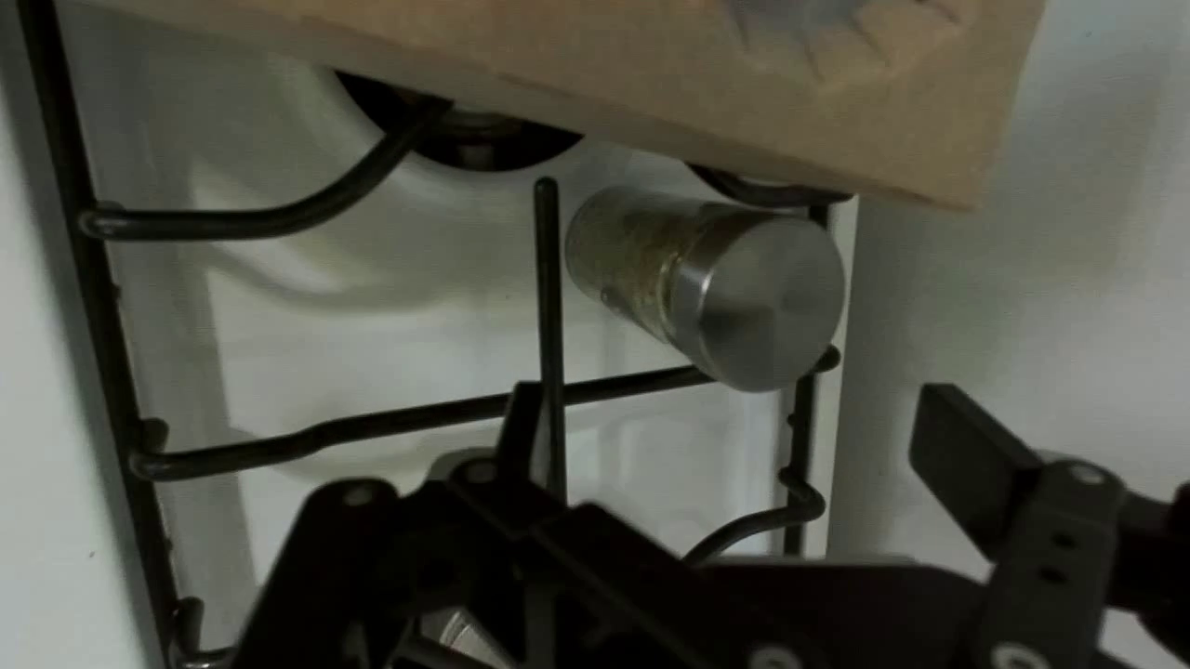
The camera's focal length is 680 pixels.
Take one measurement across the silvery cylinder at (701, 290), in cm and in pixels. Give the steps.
Physical size: about 4.3 cm
Edges: (690, 361), (716, 201)
Size in the image = sqrt((716 - 690)^2 + (361 - 201)^2) = 162 px
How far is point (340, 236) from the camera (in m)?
0.214
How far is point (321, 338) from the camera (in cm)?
21.9
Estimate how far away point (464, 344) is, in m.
0.238
